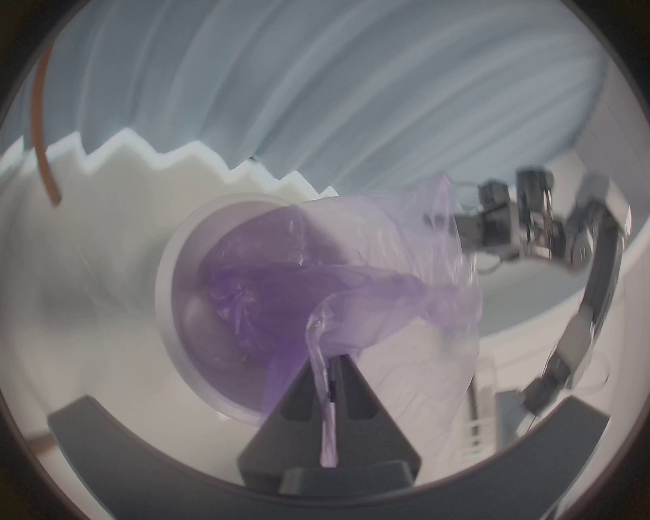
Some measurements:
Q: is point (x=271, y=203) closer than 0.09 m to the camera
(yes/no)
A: No
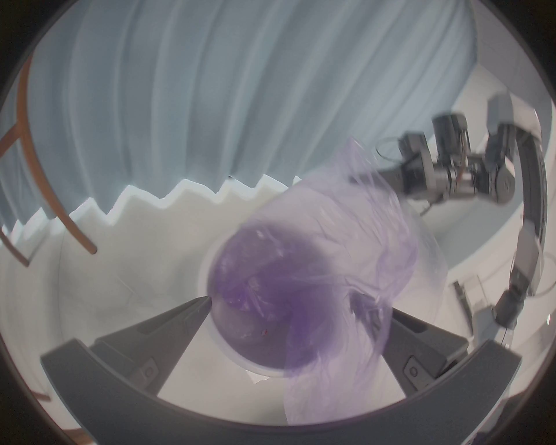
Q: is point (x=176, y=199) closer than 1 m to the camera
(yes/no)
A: Yes
